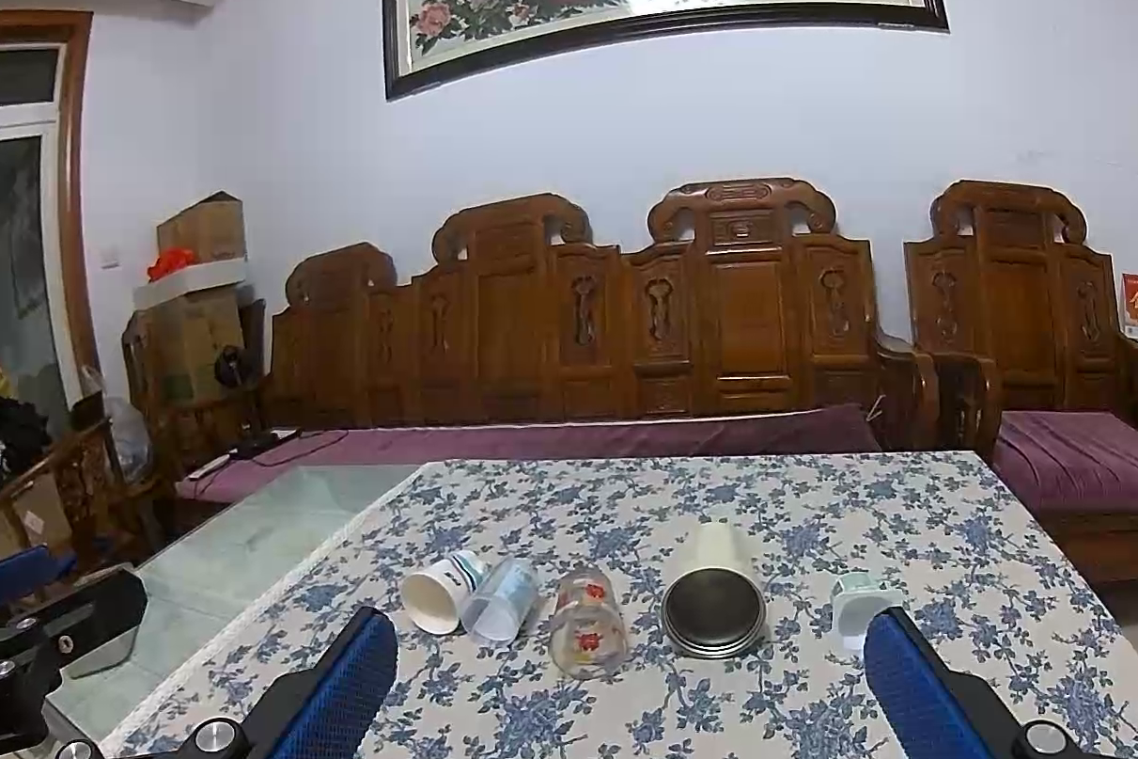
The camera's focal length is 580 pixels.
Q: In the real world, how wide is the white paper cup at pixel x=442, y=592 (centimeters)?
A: It measures about 6.3 centimeters.
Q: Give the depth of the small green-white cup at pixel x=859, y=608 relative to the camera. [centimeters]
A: It's roughly 45.8 centimeters from the lens.
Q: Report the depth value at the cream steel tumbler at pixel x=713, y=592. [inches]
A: Maybe 19.1 inches.
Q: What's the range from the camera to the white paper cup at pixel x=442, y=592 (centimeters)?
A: Roughly 54.3 centimeters from the viewpoint.
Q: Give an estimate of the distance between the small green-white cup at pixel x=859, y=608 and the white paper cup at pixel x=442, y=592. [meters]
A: Somewhere around 0.392 meters.
